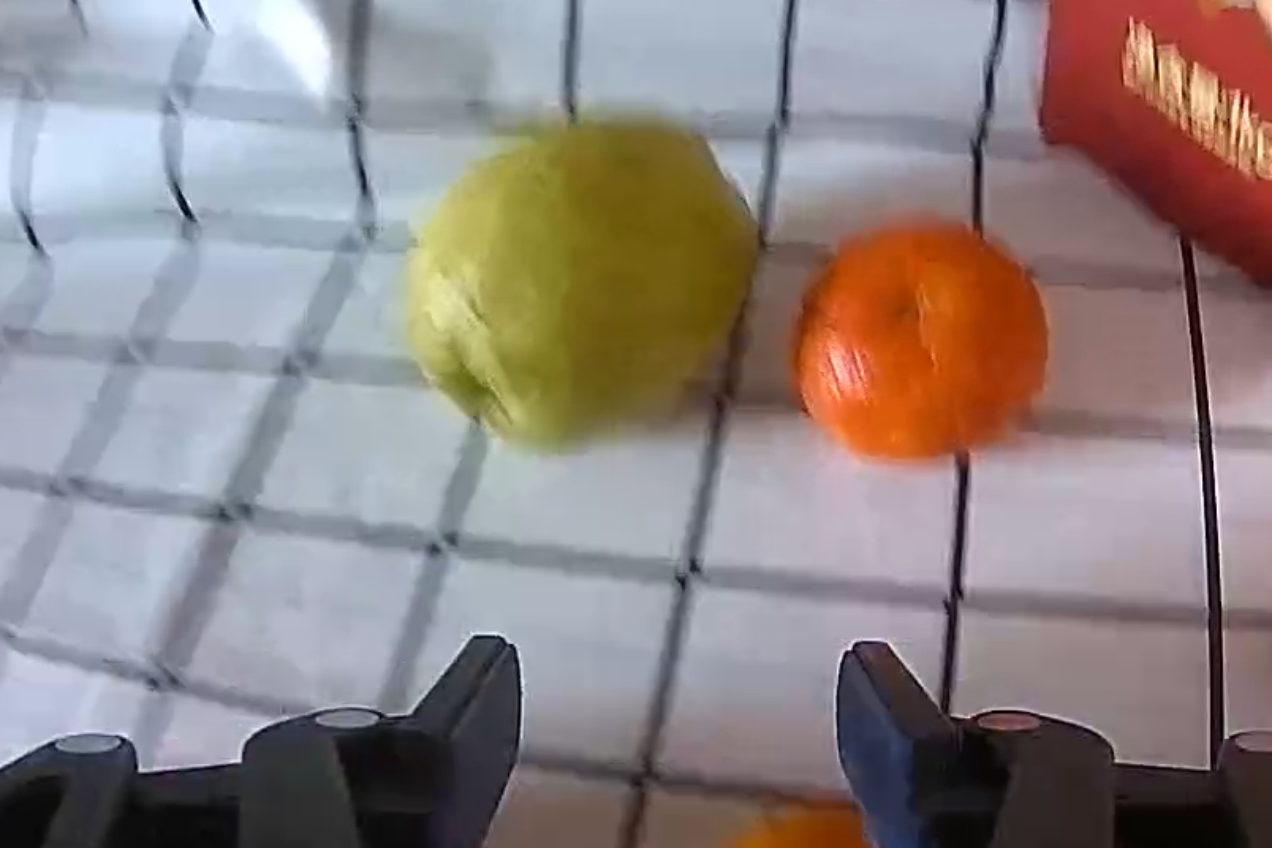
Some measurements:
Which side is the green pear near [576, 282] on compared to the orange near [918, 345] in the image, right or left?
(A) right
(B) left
B
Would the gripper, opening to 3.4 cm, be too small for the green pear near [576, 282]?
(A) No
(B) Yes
B
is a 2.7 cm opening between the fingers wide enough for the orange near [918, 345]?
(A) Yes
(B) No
B
